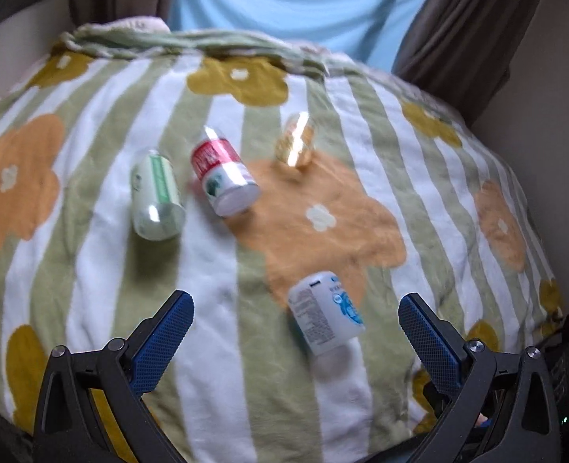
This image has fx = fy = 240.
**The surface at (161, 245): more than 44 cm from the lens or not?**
Nope

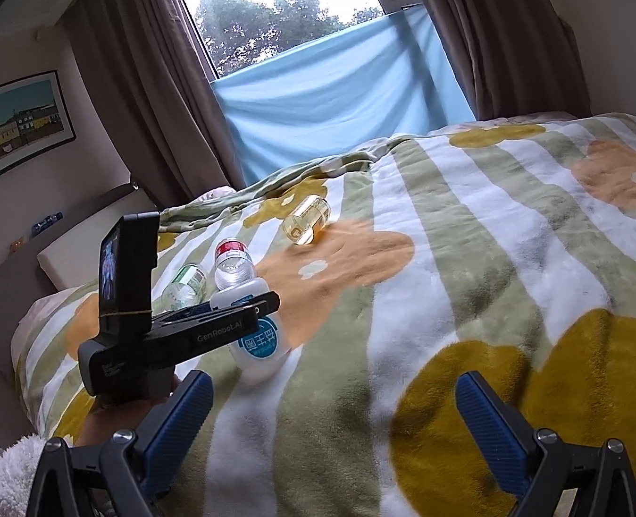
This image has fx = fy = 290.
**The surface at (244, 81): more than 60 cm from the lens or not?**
Yep

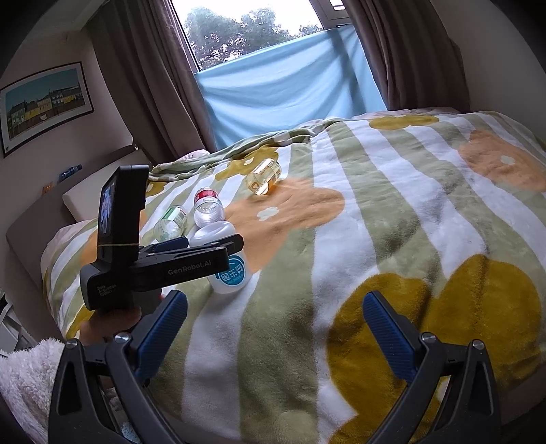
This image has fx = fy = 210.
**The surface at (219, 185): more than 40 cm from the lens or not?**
Yep

